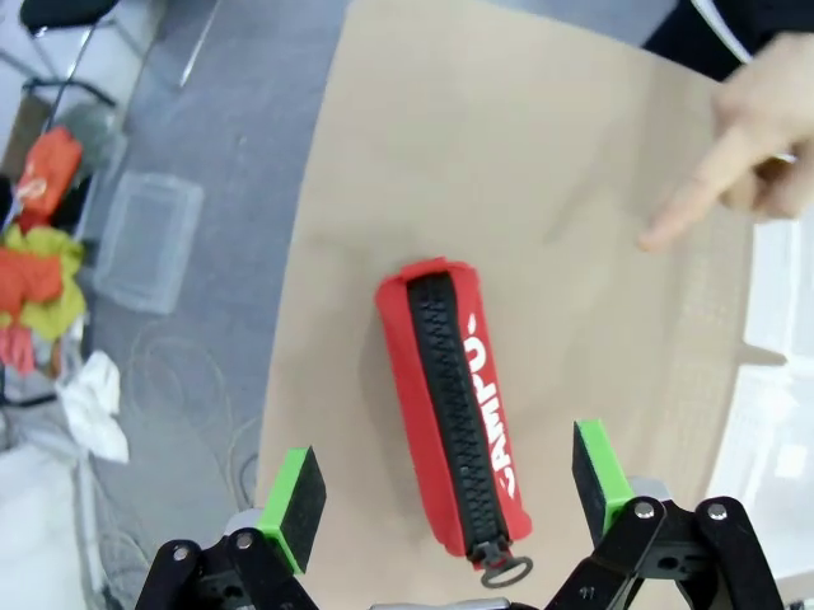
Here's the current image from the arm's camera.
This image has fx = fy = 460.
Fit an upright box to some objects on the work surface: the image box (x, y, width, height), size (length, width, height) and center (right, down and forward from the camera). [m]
red pencil case: [376, 258, 157, 330], [0.290, 0.070, 0.101], [0.043, 0.116, 0.311] m

